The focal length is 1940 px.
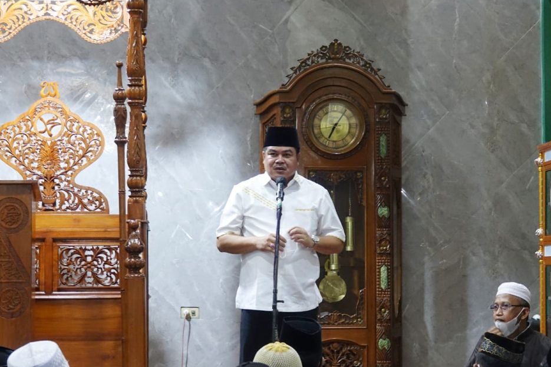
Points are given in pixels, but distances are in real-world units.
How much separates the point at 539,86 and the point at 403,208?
134 cm

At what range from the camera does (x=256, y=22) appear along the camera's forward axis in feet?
44.4

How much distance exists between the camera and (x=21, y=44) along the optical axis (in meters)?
13.2

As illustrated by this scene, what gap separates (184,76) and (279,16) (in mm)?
802

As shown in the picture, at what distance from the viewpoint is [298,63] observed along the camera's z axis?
13.4 m

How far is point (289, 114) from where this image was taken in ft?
41.1

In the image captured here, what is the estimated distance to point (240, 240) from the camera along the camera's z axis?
953cm

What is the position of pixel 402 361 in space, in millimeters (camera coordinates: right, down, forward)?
(877, 1226, 13334)

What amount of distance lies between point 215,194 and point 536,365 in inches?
187

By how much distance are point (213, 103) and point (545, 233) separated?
3.10 m

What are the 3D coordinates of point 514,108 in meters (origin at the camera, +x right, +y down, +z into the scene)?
(1.71, -0.53, 13.78)

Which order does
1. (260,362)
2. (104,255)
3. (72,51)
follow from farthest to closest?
(72,51), (104,255), (260,362)

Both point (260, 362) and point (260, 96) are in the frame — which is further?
point (260, 96)

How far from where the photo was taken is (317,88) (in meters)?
12.6

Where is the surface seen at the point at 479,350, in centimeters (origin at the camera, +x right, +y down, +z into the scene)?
(63, 51, 593)

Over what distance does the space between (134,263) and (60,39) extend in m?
4.08

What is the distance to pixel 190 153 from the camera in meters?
13.4

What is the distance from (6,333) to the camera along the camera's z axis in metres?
8.98

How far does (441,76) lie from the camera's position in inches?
540

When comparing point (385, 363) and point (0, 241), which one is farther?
point (385, 363)

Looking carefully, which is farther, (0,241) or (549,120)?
(549,120)

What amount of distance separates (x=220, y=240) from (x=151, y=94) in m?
3.83

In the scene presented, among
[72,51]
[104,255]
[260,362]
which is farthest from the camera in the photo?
[72,51]
